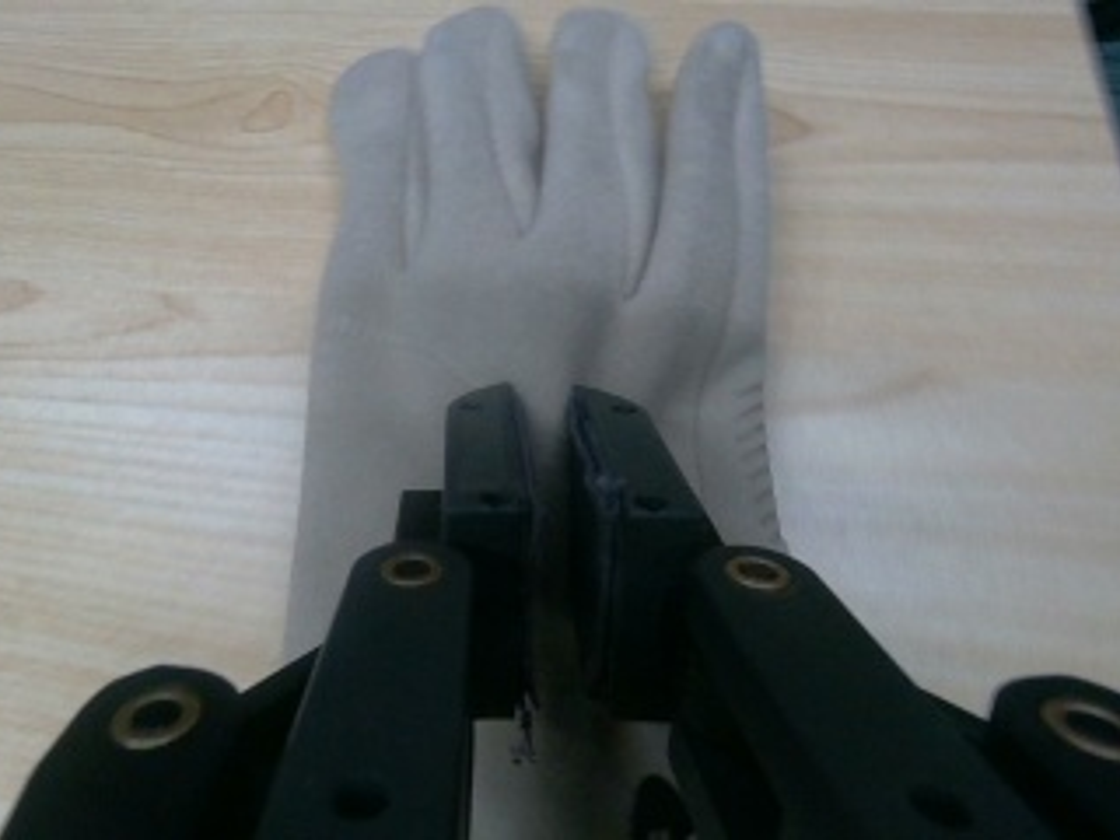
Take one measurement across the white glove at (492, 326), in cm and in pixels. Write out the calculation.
True size ≈ 8.3 cm
Edges: (317, 332), (765, 318)
Size in the image = √((765 - 317)² + (332 - 318)²) = 448 px
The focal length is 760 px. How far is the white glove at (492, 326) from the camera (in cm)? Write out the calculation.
Distance = focal length · true size / size in the image = 760 · 8.3 / 448 = 14.1 cm
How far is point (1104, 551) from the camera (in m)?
0.122
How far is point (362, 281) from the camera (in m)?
0.154
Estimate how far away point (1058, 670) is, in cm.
11.5
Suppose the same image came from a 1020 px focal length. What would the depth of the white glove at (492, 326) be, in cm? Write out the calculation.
Distance = focal length · true size / size in the image = 1020 · 8.3 / 448 = 18.9 cm
